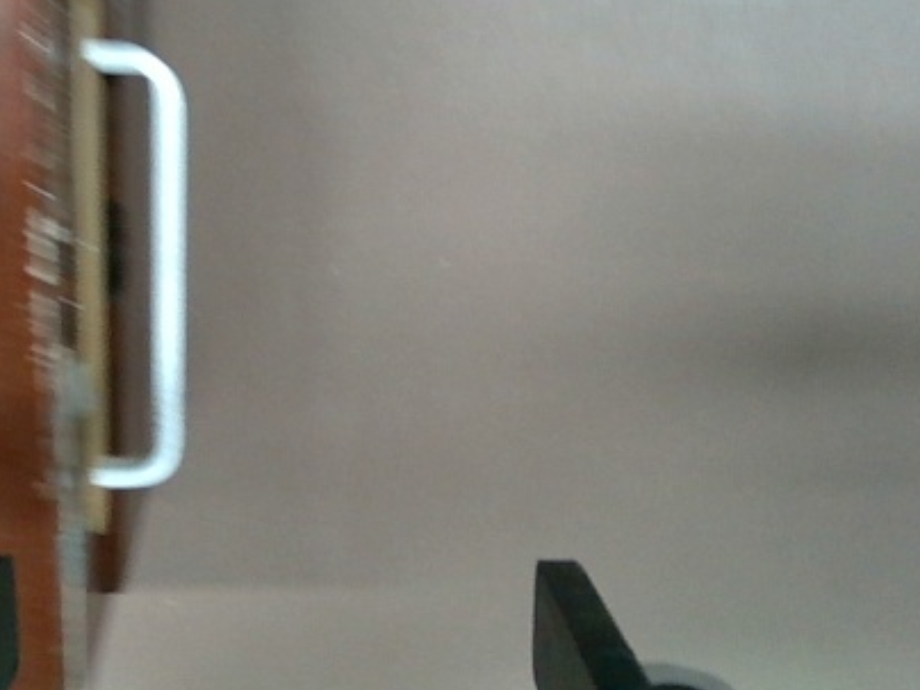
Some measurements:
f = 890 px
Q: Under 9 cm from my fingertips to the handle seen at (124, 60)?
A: No
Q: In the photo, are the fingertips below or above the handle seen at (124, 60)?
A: Below
